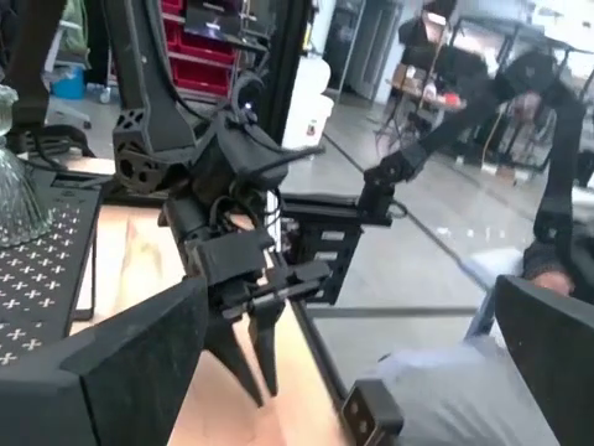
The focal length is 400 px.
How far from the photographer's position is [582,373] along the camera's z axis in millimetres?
73

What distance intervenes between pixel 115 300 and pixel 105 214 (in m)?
0.208

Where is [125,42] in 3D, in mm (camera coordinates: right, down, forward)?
(-154, -162, 370)

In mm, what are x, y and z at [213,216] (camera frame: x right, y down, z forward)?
(-73, -6, 359)

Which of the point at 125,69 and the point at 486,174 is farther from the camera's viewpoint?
the point at 486,174

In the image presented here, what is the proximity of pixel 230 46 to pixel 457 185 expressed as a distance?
9.585ft

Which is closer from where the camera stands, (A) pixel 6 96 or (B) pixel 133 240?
(A) pixel 6 96

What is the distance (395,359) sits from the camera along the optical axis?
76.3cm

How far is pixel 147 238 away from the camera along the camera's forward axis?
0.587 meters

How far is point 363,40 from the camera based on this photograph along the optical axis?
497.6cm

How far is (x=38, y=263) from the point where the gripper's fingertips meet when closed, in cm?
23.4

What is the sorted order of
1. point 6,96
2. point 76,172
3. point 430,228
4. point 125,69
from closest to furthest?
point 6,96 < point 125,69 < point 76,172 < point 430,228

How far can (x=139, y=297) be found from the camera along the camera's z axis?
46.6 centimetres

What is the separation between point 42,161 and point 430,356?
2.581 feet

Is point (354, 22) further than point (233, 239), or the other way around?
point (354, 22)

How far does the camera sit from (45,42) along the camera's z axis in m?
0.503

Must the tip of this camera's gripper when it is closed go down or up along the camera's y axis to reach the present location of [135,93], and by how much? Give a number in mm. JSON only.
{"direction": "up", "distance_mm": 139}

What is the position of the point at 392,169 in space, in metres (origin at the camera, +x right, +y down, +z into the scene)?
(0.191, -0.107, 0.788)

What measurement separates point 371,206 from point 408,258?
2028 mm

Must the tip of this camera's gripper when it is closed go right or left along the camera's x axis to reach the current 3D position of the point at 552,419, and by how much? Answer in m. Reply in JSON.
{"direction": "right", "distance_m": 0.039}

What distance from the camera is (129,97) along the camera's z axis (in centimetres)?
38.1

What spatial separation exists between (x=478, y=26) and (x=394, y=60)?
1.019 metres

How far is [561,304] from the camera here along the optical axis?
0.270 ft

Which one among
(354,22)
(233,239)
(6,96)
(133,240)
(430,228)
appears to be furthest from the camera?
(354,22)

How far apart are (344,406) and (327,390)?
48 millimetres

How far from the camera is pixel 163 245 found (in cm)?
57.7

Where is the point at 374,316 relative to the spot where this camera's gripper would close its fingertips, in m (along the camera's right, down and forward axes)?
(0.376, 0.452, 1.890)
